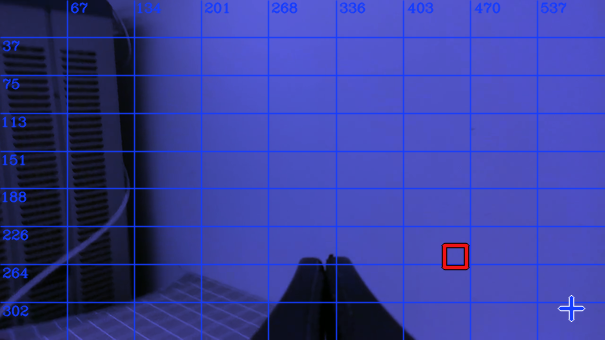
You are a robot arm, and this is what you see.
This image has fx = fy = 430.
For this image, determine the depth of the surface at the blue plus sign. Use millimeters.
The surface at the blue plus sign sits about 472 mm away.
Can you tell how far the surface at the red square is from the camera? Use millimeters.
It's about 550 mm away.
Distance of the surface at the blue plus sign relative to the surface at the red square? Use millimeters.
I'd say 134 mm.
